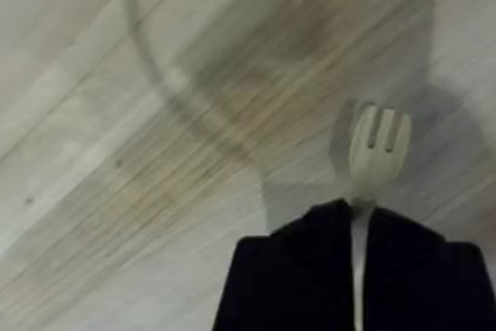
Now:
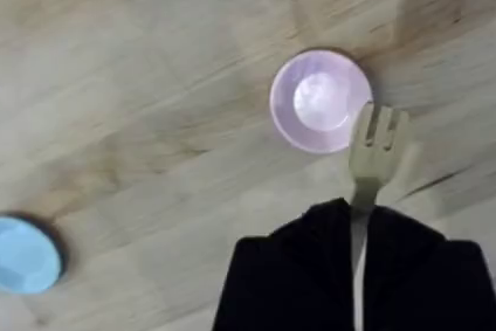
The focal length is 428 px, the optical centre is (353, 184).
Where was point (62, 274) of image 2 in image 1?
out of view
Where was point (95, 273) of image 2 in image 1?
out of view
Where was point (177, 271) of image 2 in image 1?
out of view
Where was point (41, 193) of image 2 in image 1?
out of view
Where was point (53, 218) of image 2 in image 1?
out of view
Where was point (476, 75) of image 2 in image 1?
out of view
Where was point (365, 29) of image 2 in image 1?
out of view
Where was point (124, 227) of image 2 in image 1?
out of view
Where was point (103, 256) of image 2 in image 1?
out of view
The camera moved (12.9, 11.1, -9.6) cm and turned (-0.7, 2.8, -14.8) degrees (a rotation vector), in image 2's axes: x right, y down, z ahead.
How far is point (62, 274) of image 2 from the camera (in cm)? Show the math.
Same point in image 1: out of view, so can't triangulate
Depth by eye: about 40.1 cm
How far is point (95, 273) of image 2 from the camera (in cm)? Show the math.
Same point in image 1: out of view, so can't triangulate
Depth by eye: about 40.1 cm
